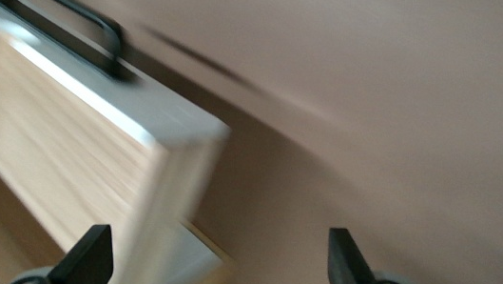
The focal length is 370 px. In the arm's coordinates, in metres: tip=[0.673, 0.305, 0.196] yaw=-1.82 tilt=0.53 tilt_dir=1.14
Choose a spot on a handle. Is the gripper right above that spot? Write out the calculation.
Handle: at (113, 31)
Going straight down, the gripper lands at: (342, 161)
Error right in the image ≈ -0.169 m
Error up in the image ≈ 0.117 m
Image right, in the arm's axes = (cos(yaw), sin(yaw)) = (cos(-1.82), sin(-1.82)) = (-0.247, -0.969)
Image up, in the arm's axes = (-sin(yaw), cos(yaw)) = (0.969, -0.247)
Move = error right × image right + error up × image up = -0.169 × (-0.247, -0.969) + 0.117 × (0.969, -0.247) = (0.155, 0.135) m
Target = tip + move = (0.673, 0.305) + (0.155, 0.135) = (0.828, 0.440) m
Distance to move = √(0.155² + 0.135²) = 0.206 m
Lined up (within 0.02 m)? 0.206 ≥ 0.02, so no
